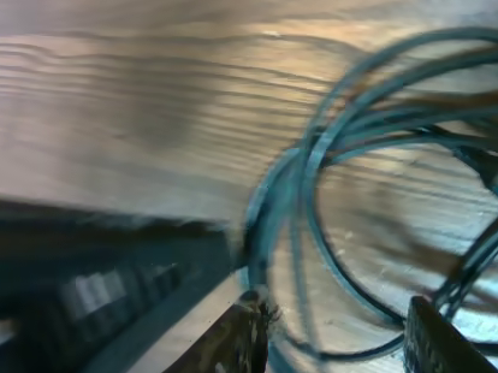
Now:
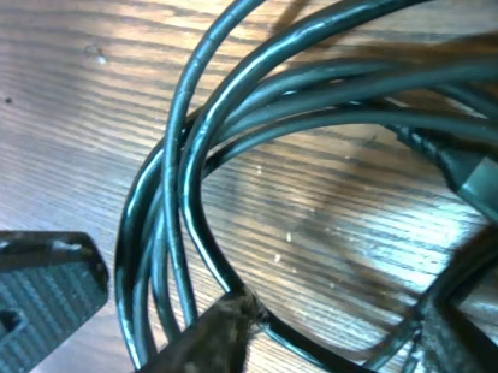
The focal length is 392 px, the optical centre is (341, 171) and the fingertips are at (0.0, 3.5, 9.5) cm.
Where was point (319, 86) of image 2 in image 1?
[397, 119]
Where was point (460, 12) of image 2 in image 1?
[474, 79]
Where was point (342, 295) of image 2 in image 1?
[395, 269]
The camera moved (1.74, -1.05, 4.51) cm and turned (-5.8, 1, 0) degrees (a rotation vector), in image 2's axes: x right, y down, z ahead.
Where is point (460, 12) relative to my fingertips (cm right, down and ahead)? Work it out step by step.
In image 1: (474, 79)
Lens distortion: small
With the camera's turn undone = (474, 79) rotated by (5.8, -1, 0) degrees = (470, 37)
Disparity in y = 37 - 12 = 25 px
Pixels from centre = 37 - 171 = -134 px
Depth = (focal length * move down - pixels from centre * move ahead) / disparity = (392 * (-1.05) - (-134) * 4.51) / 25 = (-411.6 - (-604.34)) / 25 = 192.74 / 25 = 7.7 cm
Right of the camera = (x - centre x) * depth / focal length = (460 - 341) * 7.7 / 392 = 2.3 cm
Down from the camera = (y - centre y) * depth / focal length = (12 - 171) * 7.7 / 392 = -3.1 cm
Offset = (right, down, depth) - fingertips = (2.3, -3.1, 7.7) - (0.0, 3.5, 9.5) = (2.3, -6.6, -1.8) cm
Between the fingers? no
